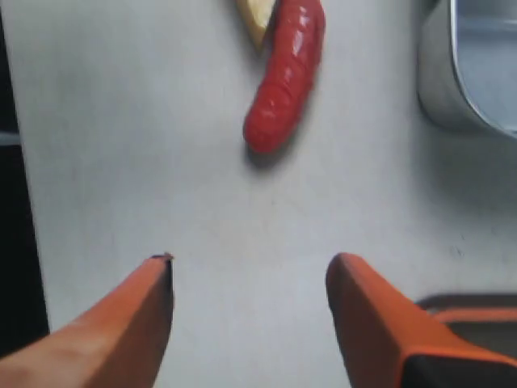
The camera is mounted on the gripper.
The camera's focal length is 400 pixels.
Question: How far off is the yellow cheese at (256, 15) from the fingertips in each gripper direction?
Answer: 0.002 m to the right, 0.078 m up and 0.124 m forward

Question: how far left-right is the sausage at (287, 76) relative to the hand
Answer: 0.017 m to the right

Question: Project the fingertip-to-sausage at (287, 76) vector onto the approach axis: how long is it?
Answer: 0.111 m

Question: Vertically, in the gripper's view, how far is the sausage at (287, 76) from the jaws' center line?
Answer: 0.049 m up

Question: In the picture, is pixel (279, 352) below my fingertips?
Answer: yes

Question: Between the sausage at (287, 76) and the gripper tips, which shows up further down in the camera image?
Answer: the gripper tips

